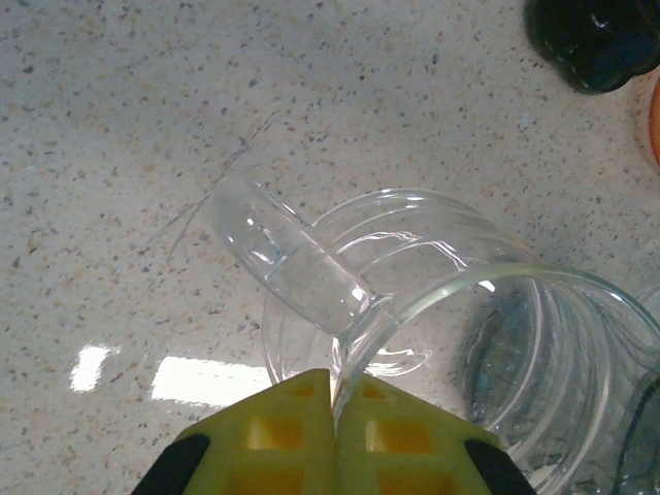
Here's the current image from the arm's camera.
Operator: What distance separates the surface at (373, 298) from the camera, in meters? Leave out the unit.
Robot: 0.222
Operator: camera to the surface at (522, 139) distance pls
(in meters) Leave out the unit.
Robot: 0.227
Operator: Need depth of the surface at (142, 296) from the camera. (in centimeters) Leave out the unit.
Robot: 19.0
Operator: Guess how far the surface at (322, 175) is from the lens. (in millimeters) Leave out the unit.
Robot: 202
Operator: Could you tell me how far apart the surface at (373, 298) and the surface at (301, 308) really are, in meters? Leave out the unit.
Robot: 0.040
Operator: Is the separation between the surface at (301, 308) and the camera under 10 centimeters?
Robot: no
